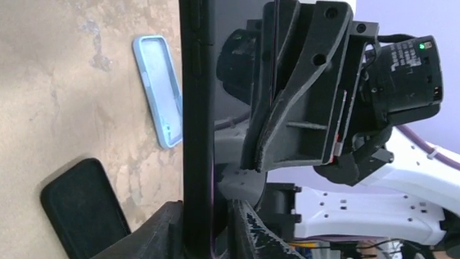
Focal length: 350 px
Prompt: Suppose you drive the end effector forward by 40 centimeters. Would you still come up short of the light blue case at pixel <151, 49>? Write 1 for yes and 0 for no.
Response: 0

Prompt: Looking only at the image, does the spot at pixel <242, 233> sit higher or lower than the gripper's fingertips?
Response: lower

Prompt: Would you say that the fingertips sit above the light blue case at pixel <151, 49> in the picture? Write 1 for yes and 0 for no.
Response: 0

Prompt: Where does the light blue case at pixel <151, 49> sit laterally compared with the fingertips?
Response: 93 millimeters left

